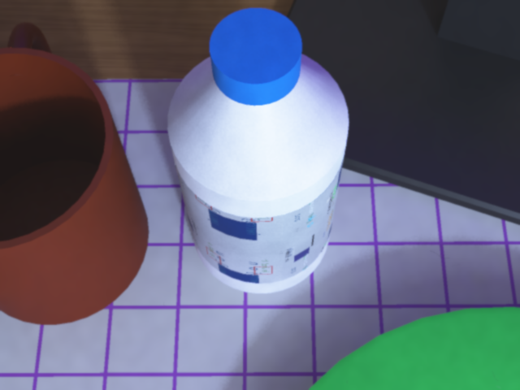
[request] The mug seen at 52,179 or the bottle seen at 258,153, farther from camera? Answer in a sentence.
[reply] Comparing the mug seen at 52,179 with the bottle seen at 258,153, the object at greater depth is the mug.
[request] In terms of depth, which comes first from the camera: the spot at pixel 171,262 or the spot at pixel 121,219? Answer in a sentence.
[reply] The spot at pixel 171,262 and the spot at pixel 121,219 differ in depth, and the closer of them is the spot at pixel 121,219.
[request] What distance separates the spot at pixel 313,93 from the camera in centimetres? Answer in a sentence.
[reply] From the lens, the spot at pixel 313,93 is about 27.6 centimeters away.
